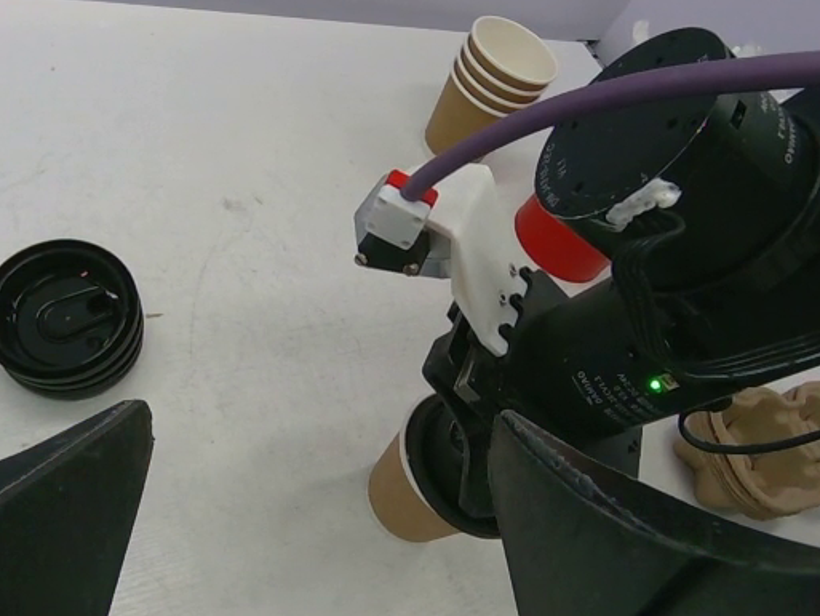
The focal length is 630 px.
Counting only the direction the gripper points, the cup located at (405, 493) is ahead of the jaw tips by 0.09 metres.
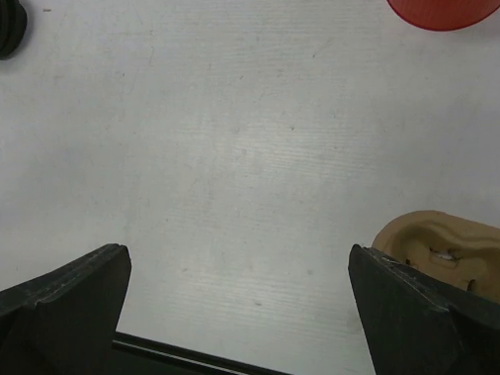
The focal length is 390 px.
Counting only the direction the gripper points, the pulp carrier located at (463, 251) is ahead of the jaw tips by 0.06 metres.
